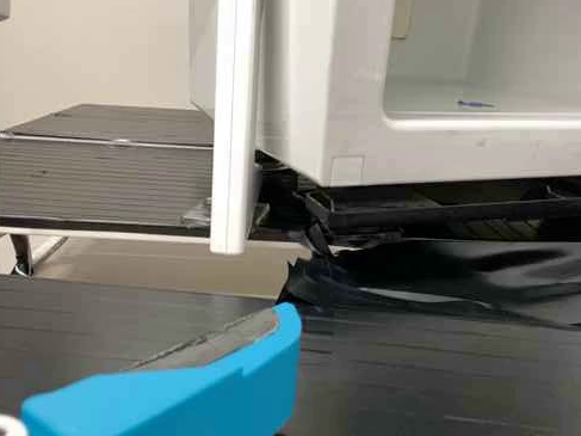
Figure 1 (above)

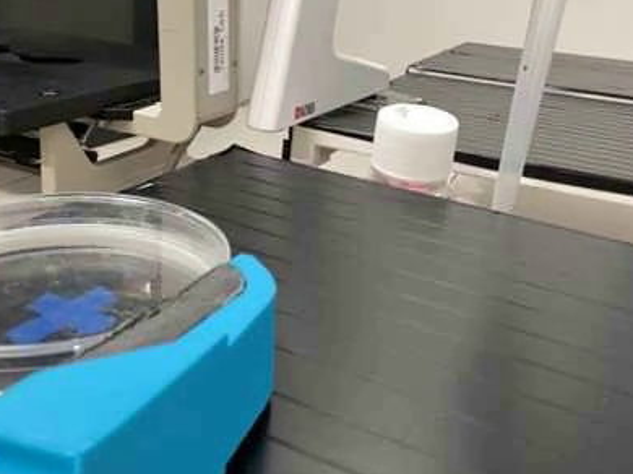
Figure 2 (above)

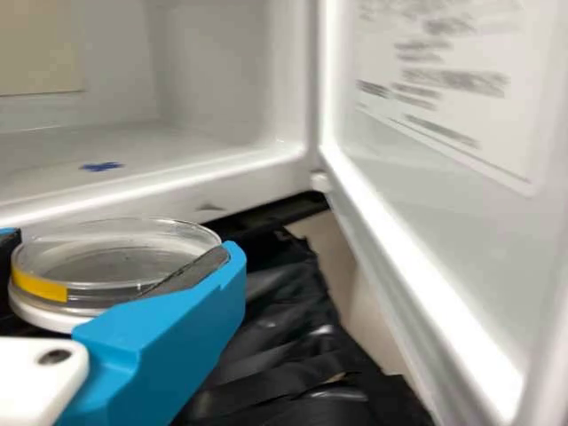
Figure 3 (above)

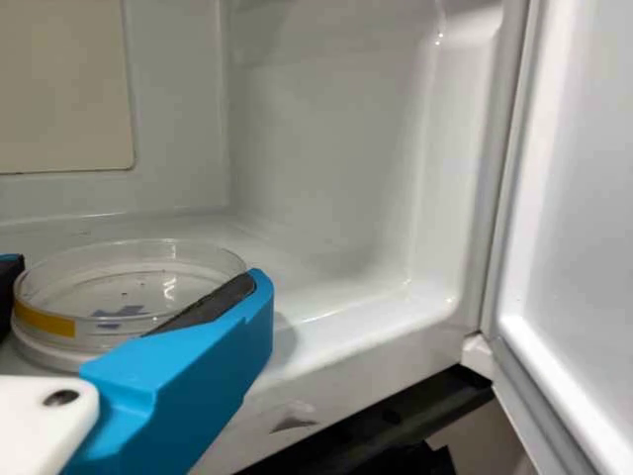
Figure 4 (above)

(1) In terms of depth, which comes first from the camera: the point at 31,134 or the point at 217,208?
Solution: The point at 31,134.
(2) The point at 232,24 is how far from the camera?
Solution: About 36.4 centimetres.
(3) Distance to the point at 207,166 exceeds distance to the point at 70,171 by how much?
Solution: About 5.9 centimetres.
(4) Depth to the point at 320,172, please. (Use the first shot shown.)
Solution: About 29.7 centimetres.
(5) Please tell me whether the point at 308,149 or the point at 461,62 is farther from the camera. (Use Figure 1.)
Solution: The point at 461,62.
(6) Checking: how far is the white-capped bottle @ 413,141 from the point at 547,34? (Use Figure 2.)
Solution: About 7.7 centimetres.
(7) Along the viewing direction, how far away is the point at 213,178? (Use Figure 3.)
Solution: About 26.2 centimetres.
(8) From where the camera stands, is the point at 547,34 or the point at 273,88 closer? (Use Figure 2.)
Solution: The point at 547,34.
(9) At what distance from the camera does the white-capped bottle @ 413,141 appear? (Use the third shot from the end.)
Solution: About 34.1 centimetres.
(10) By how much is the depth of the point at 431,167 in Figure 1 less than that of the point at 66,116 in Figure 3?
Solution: 10.9 centimetres.
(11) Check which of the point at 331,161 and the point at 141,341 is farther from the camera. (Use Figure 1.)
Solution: The point at 331,161.
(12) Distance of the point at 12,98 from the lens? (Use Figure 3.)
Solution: About 39.1 centimetres.
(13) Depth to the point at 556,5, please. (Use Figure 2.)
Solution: About 32.1 centimetres.
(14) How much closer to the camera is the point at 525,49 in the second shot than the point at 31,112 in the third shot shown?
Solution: 7.4 centimetres.
